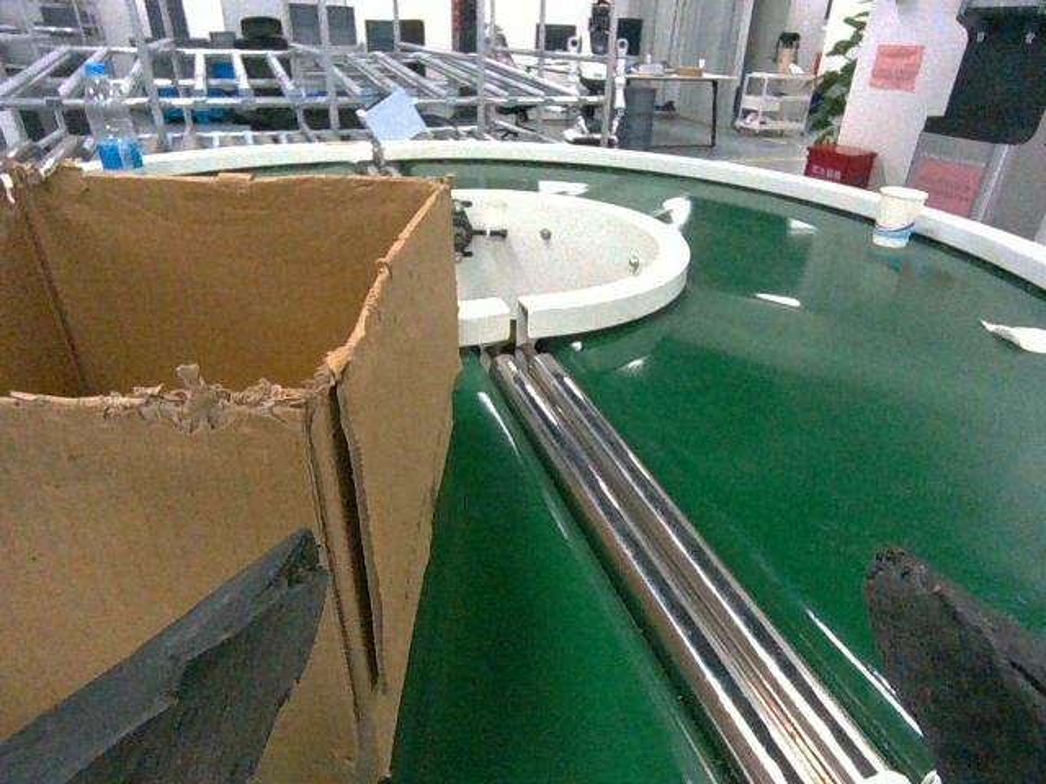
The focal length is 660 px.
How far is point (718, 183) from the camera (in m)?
1.532
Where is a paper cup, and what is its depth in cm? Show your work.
Position in the image: (894, 213)
Edges: (894, 247), (904, 189)
Size in pixels = sqrt((904 - 894)**2 + (247 - 189)**2) = 59 px
True size ~ 9.7 cm
Distance = focal length * true size / size in pixels = 660 * 9.7 / 59 = 108.5 cm
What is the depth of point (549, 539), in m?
0.447
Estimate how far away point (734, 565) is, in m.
0.424
